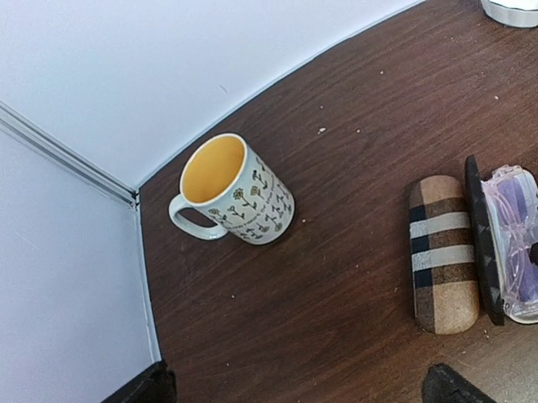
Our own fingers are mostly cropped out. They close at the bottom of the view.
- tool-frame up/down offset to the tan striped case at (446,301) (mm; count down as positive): +69
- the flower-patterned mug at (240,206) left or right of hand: left
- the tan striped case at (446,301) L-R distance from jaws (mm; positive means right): +127
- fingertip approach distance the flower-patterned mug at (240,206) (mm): 222
